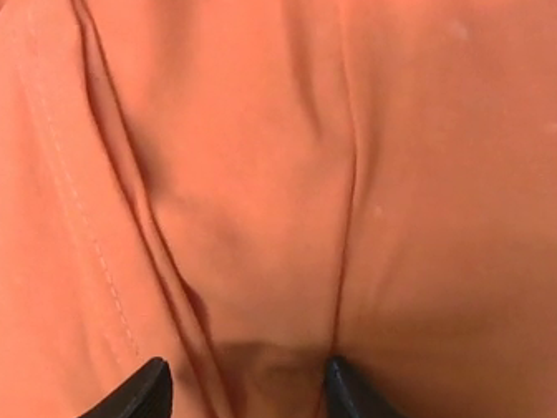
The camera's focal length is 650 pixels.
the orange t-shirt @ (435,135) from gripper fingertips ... 6.6 centimetres
